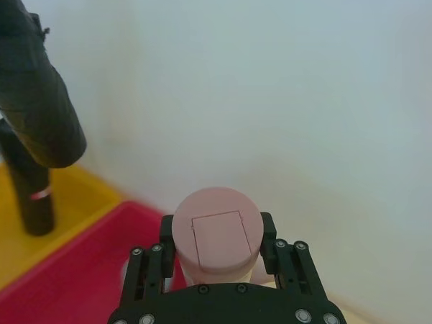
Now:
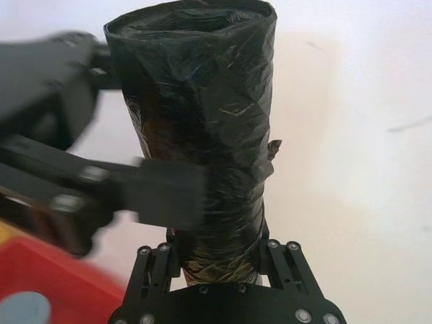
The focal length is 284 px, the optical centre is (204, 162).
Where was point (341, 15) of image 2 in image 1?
out of view
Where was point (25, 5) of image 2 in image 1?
out of view
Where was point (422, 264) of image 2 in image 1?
out of view
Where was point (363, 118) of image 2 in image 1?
out of view
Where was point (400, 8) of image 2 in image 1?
out of view
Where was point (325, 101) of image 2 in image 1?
out of view
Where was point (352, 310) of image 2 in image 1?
out of view
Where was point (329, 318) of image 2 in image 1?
moved
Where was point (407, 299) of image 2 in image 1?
out of view
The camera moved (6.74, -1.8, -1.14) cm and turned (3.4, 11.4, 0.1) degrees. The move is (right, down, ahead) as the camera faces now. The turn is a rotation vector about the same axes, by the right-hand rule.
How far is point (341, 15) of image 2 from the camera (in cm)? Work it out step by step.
Match in image 1: out of view, so can't triangulate
Depth by eye ≈ 17.5 cm
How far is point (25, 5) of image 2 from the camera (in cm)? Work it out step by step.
Match in image 1: out of view, so can't triangulate
Depth by eye ≈ 25.8 cm
